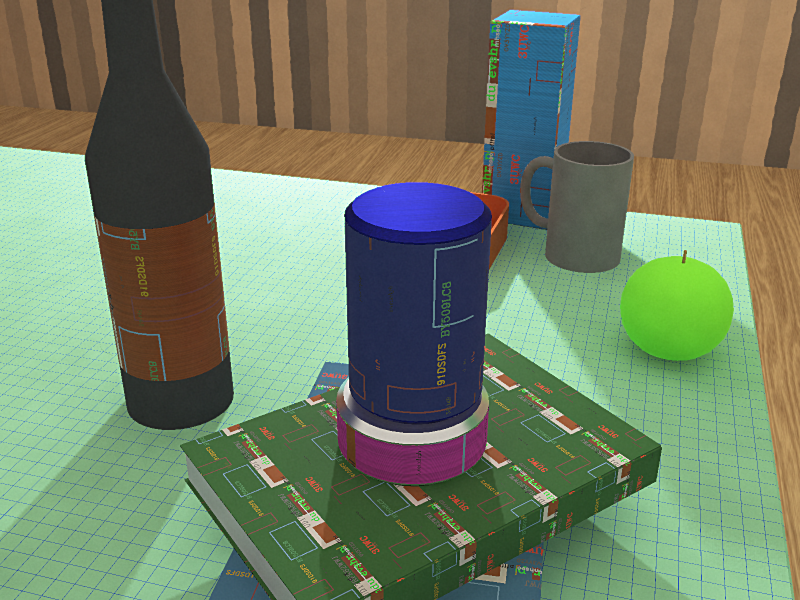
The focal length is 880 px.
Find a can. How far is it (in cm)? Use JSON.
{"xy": [416, 300], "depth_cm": 42.5}
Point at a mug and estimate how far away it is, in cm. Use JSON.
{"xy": [583, 204], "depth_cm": 79.9}
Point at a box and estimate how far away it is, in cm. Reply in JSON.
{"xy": [527, 103], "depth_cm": 86.7}
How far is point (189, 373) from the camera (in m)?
0.593
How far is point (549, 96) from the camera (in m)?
0.856
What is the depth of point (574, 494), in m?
0.473
